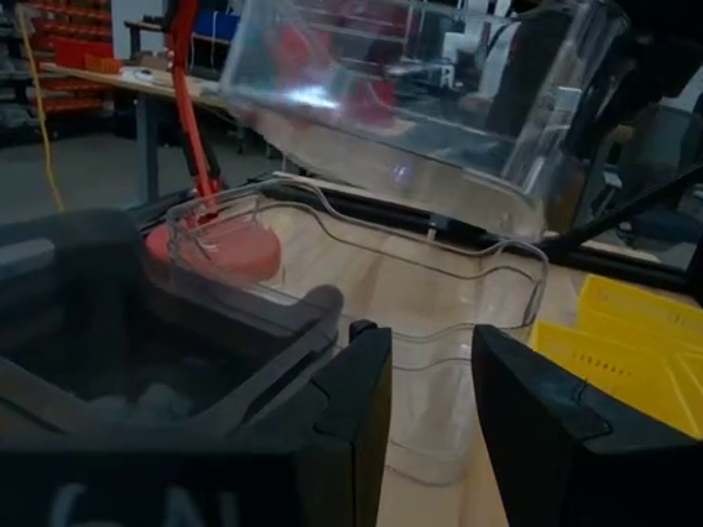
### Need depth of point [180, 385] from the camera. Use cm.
about 36.2 cm

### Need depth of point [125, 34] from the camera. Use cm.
about 418.2 cm

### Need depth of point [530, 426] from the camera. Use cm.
about 7.1 cm

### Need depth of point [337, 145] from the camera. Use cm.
about 25.9 cm

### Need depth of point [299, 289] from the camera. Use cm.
about 53.9 cm

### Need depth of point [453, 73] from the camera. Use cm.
about 25.4 cm

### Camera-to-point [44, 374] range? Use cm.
about 33.0 cm

